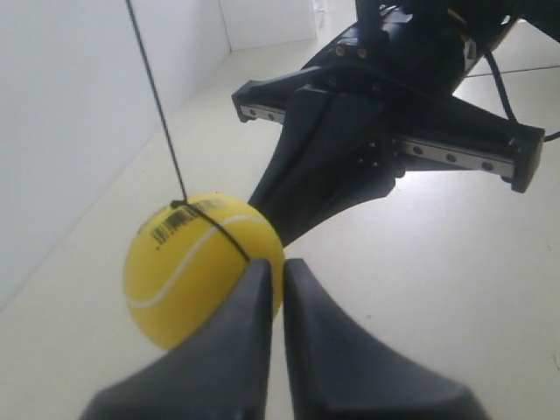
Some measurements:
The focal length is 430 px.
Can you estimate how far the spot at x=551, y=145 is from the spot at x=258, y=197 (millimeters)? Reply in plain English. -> Going straight from the spot at x=258, y=197 to the spot at x=551, y=145 covers 411 mm.
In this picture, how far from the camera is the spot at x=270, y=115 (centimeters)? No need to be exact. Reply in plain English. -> The distance between the lens and the spot at x=270, y=115 is 24 cm.
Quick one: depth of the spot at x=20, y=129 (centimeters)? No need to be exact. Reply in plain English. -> Relative to the camera, the spot at x=20, y=129 sits at a depth of 46 cm.
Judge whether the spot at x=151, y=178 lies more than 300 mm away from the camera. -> yes
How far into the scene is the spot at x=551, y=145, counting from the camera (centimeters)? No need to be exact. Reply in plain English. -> Relative to the camera, the spot at x=551, y=145 sits at a depth of 47 cm.
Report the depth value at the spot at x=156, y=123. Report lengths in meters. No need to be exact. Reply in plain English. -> The spot at x=156, y=123 has a depth from the camera of 0.73 m.
